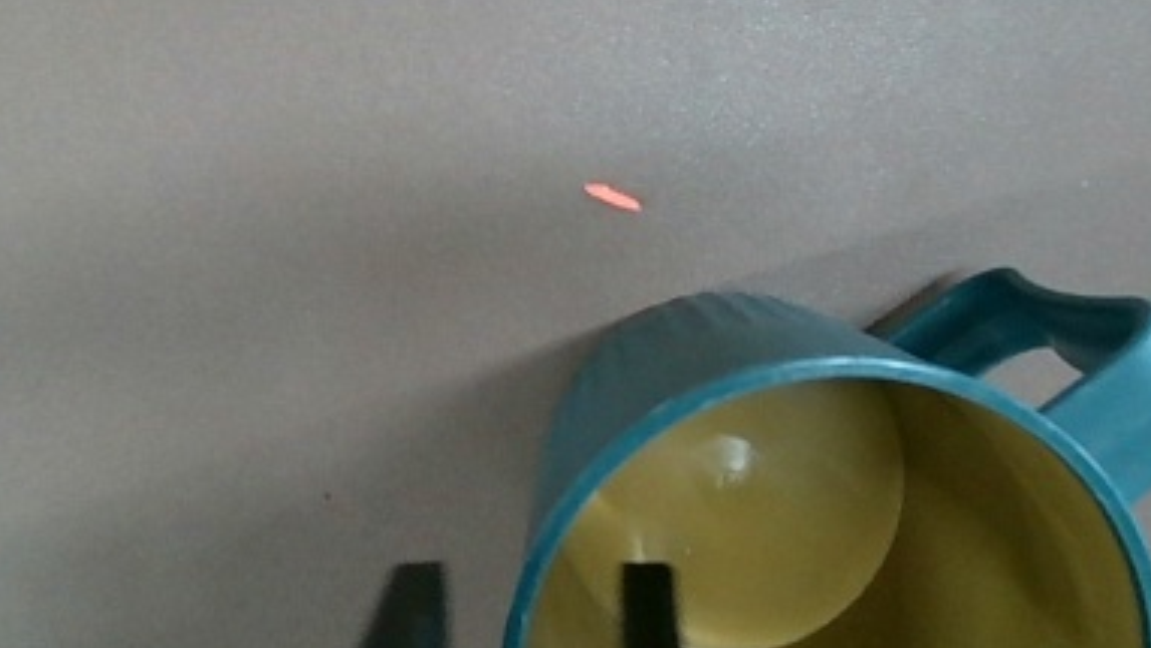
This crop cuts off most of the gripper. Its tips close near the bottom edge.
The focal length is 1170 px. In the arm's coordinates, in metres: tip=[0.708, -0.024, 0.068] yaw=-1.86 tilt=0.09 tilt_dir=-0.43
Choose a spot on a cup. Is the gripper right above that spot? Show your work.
Cup: at (890, 537)
Going straight down, the gripper lands at: (530, 628)
Offset right in the picture ≈ 0.067 m
Offset up in the picture ≈ -0.008 m (measured parallel to the ground, though from here the point appears above the landing spot)
Picture right, in the arm's axes = (cos(yaw), sin(yaw)) = (cos(-1.86), sin(-1.86)) = (-0.285, -0.958)
Picture up, in the arm's axes = (-sin(yaw), cos(yaw)) = (0.958, -0.285)
Move = offset right × picture right + offset up × picture up = 0.067 × (-0.285, -0.958) + (-0.008) × (0.958, -0.285) = (-0.027, -0.062) m
New position = tip + move = (0.708, -0.024) + (-0.027, -0.062) = (0.681, -0.086) m
Length of the move = √((-0.027)² + (-0.062)²) = 0.068 m
Lined up (within 0.02 m)? 0.068 ≥ 0.02, so no
